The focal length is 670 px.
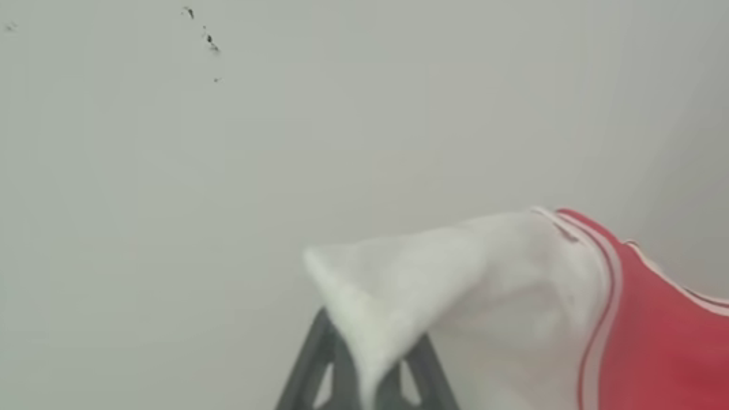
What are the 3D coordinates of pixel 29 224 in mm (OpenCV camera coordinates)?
(-186, 11, 377)

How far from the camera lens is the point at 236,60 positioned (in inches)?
16.03

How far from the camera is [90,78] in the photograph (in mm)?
382

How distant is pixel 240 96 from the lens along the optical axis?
0.407 m

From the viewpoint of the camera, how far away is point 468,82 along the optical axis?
1.479 feet

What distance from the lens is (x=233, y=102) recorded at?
406mm

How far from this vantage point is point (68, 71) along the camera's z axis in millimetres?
378

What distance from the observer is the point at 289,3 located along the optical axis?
41.5 cm

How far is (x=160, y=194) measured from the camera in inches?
15.65

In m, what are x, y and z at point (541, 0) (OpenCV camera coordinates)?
(0.120, -0.138, 0.460)

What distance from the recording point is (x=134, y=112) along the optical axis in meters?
0.388
